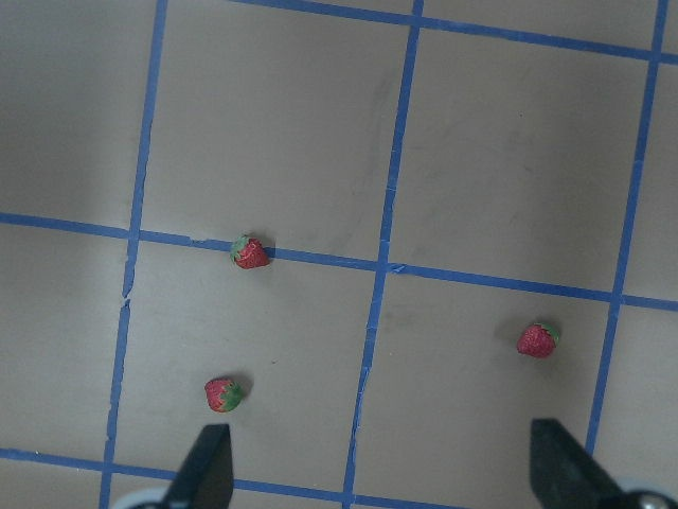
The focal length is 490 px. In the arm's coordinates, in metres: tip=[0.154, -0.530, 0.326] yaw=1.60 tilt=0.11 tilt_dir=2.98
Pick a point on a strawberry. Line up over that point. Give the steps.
Strawberry: pixel (537, 341)
Where the gripper would land: (350, 314)
Gap right in the image: about 0.175 m
Gap up in the image: about -0.027 m
Image right, in the arm's axes = (cos(yaw), sin(yaw)) = (cos(1.60), sin(1.60)) = (-0.029, 1.000)
Image up, in the arm's axes = (-sin(yaw), cos(yaw)) = (-1.000, -0.029)
Move = gap right * image right + gap up * image up = 0.175 * (-0.029, 1.000) + (-0.027) * (-1.000, -0.029) = (0.022, 0.176) m
Target = tip + move = (0.154, -0.530) + (0.022, 0.176) = (0.176, -0.354) m
Length of the move = sqrt(0.022^2 + 0.176^2) = 0.177 m
Lined up already (within 0.02 m)? 0.177 >= 0.02, so no
